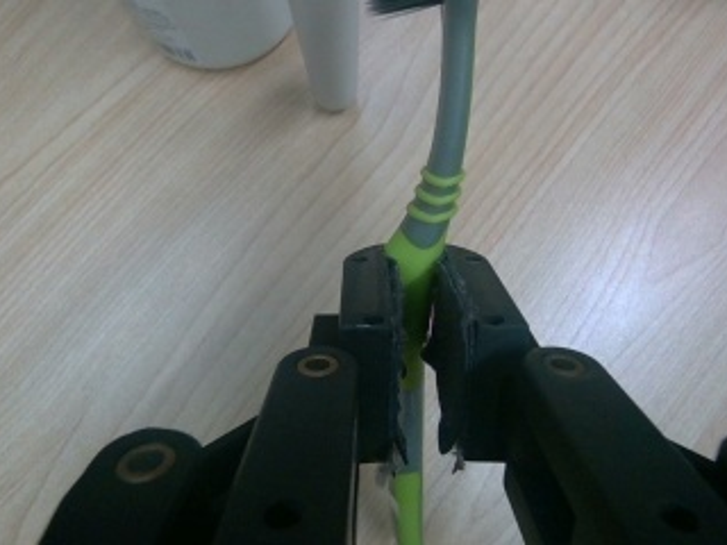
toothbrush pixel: (441, 171)
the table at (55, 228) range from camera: 192 millimeters.
